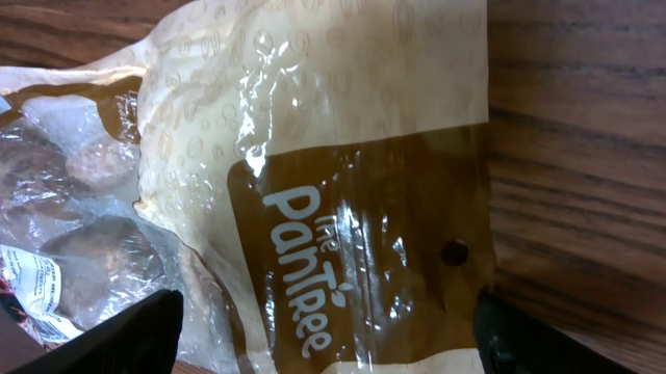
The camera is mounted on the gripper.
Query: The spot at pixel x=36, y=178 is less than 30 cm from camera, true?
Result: Yes.
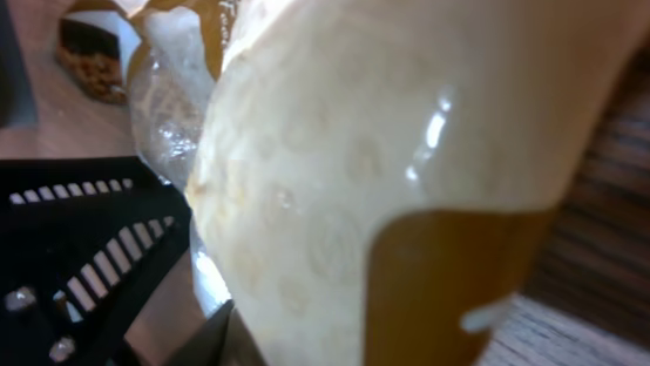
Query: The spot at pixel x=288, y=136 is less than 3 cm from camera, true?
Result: No.
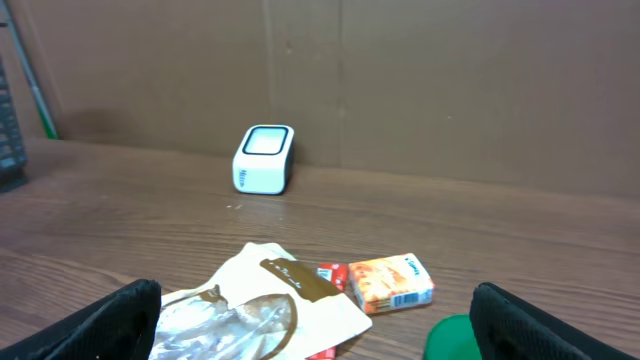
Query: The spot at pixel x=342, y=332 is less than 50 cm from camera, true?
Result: Yes.
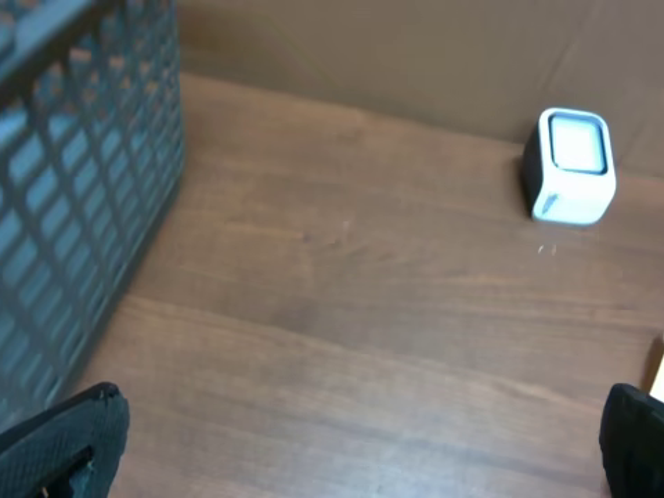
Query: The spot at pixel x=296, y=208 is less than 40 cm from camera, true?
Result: No.
